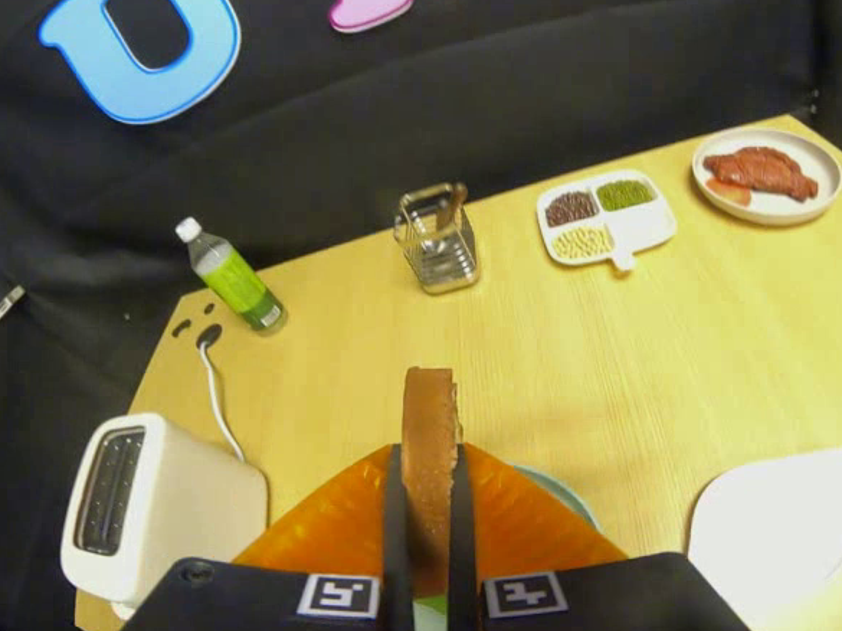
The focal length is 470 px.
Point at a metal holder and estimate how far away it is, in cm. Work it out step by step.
Position in the image: (438, 239)
Opposite edges: (399, 246), (474, 233)
Apparent span = sqrt((474 - 399)**2 + (246 - 233)**2) = 76 px
True span ~ 8.6 cm
Depth = focal length * true span / apparent span = 470 * 8.6 / 76 = 53.2 cm
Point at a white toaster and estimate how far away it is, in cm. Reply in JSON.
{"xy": [141, 506], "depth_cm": 24.7}
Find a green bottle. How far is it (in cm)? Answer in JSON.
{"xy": [235, 278], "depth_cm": 57.4}
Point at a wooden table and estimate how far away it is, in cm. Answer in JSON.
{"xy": [798, 360], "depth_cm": 31.1}
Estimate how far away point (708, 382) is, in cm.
34.5
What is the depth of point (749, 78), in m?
0.578
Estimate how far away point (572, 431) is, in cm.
37.0
